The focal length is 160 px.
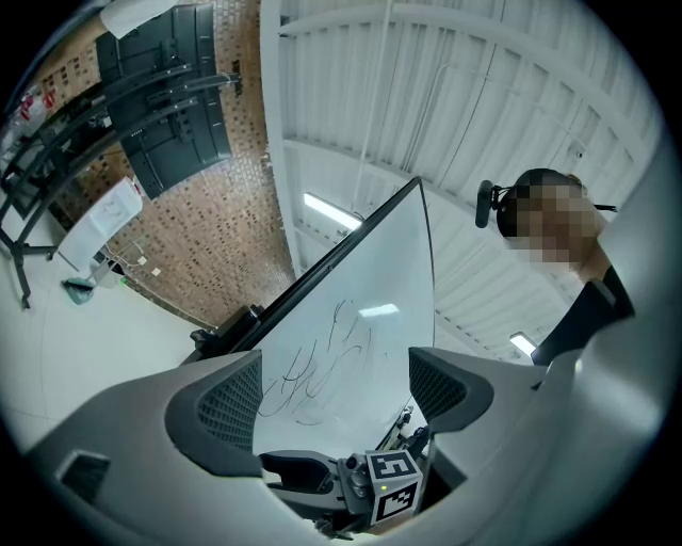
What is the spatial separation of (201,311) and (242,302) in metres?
0.872

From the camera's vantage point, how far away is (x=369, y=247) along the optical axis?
292 millimetres

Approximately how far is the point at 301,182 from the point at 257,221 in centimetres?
97.1

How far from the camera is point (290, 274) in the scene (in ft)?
13.320

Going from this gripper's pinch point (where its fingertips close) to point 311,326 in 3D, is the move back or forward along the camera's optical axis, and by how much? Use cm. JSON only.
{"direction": "forward", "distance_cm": 11.1}

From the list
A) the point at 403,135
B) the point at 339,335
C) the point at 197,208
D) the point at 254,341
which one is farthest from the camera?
the point at 197,208

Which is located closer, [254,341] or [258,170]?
[254,341]

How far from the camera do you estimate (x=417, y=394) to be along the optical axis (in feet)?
0.229

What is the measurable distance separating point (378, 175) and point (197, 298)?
311.4 cm

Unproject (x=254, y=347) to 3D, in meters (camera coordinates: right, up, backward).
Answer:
(-0.097, -0.090, -0.163)

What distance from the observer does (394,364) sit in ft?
1.591

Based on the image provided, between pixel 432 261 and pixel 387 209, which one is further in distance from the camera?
pixel 432 261

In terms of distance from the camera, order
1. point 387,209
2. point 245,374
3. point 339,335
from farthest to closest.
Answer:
point 387,209 > point 339,335 > point 245,374

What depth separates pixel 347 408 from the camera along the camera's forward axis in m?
0.327

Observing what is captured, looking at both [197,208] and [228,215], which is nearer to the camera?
[197,208]

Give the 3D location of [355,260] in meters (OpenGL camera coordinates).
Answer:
(0.028, 0.015, -0.268)

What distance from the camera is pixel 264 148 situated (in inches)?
69.17

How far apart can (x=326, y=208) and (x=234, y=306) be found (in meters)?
2.683

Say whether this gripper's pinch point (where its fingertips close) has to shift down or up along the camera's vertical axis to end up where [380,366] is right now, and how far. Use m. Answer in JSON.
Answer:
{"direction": "down", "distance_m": 0.221}

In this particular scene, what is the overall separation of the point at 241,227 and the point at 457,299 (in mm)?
3438

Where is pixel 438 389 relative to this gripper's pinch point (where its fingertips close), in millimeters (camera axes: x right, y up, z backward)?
(35, 1, 56)

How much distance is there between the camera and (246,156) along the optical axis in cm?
163.4

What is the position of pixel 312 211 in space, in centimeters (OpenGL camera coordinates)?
(-47.4, 107.2, -285.6)

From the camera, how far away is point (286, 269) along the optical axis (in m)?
3.767

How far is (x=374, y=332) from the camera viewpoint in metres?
0.349

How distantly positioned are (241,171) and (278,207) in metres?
0.941

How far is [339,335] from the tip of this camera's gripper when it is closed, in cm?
16.7
